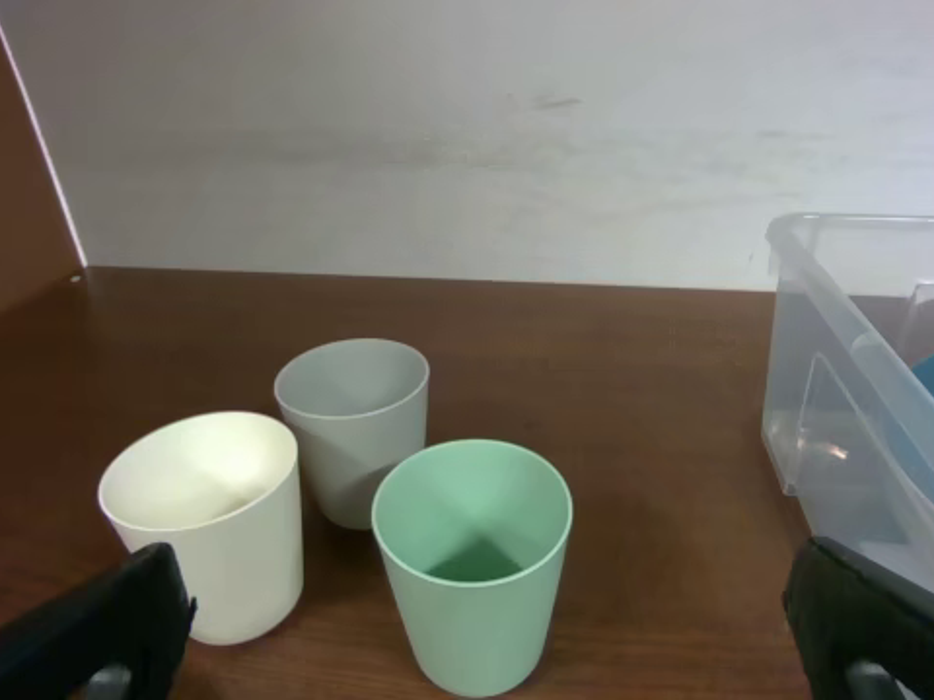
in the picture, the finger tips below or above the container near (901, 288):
Below
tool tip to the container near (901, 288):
37.4 cm
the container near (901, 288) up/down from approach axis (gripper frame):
Down: 5.7 cm
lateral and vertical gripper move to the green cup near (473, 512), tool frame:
Left: 0.9 cm / down: 12.0 cm
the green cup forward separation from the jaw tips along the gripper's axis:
15.5 cm
